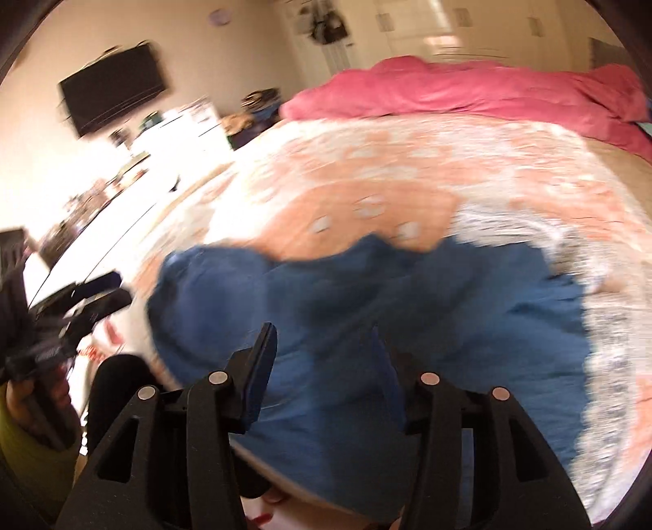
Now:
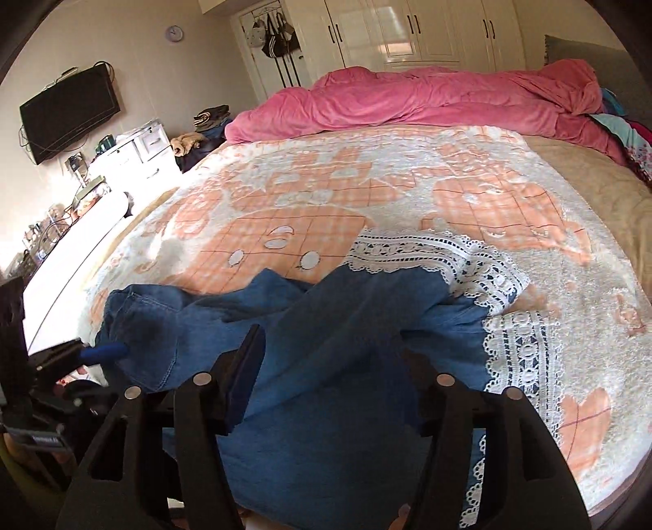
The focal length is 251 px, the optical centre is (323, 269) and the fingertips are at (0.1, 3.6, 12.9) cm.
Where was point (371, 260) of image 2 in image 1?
[476, 234]
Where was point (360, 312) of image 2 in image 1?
[481, 281]
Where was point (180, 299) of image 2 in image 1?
[260, 262]
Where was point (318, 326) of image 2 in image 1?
[441, 293]
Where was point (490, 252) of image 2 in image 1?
[578, 237]
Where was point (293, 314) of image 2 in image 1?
[412, 280]
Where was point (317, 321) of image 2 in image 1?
[440, 287]
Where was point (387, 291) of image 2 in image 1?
[501, 262]
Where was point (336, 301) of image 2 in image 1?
[455, 269]
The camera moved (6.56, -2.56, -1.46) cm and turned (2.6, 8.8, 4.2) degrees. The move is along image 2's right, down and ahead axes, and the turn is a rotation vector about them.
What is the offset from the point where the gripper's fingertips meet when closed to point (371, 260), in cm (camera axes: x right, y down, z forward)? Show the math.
In image 1: (476, 234)
Lens distortion: too large to triangulate
Depth ≈ 24.9 cm
Right of the camera = (x - centre x) · depth / focal length = (371 - 323) · 24.9 / 251 = 4.8 cm
Down from the camera = (y - centre y) · depth / focal length = (260 - 269) · 24.9 / 251 = -0.9 cm
Offset = (right, down, depth) - fingertips = (4.8, -0.9, 24.9) - (0.1, 3.6, 12.9) = (4.7, -4.5, 12.0) cm
Between the fingers? no
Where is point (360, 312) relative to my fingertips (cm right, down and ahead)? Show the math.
In image 1: (481, 281)
Lens distortion: too large to triangulate
Depth ≈ 18.8 cm
Right of the camera = (x - centre x) · depth / focal length = (360 - 323) · 18.8 / 251 = 2.8 cm
Down from the camera = (y - centre y) · depth / focal length = (312 - 269) · 18.8 / 251 = 3.2 cm
Offset = (right, down, depth) - fingertips = (2.8, 3.2, 18.8) - (0.1, 3.6, 12.9) = (2.7, -0.4, 5.9) cm
Between the fingers? no
